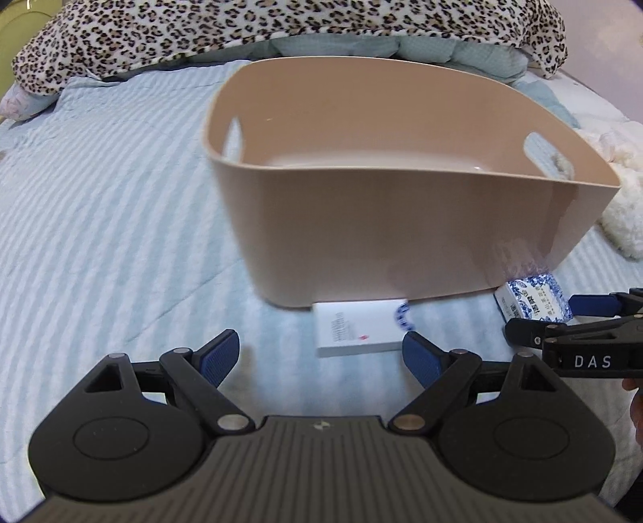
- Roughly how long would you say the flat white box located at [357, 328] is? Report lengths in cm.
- 5.1 centimeters
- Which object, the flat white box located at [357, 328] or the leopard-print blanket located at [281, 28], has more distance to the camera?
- The leopard-print blanket
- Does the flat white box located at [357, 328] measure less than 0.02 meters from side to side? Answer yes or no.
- No
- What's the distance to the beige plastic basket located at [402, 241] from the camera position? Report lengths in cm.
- 13.9 centimeters
